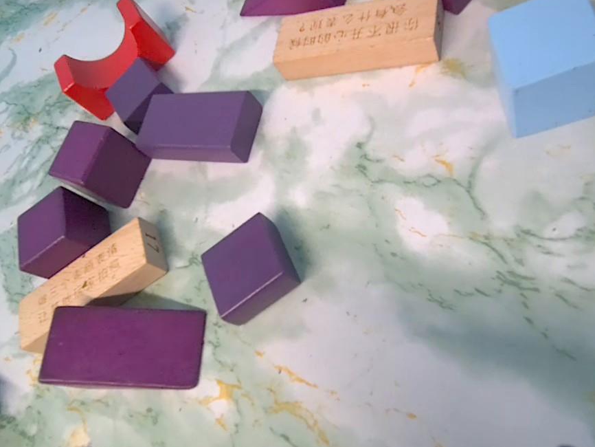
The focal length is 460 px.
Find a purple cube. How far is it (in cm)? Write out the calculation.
Location: (251, 270)
Opposite edges: (213, 295), (284, 244)
Span in the image = sqrt((284 - 213)^2 + (295 - 244)^2) = 87 px
Physical span: about 3.4 cm
Depth = focal length * physical span / span in the image = 460 * 3.4 / 87 = 18.0 cm
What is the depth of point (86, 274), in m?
0.21
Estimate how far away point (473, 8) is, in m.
0.20
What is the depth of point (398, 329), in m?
0.16
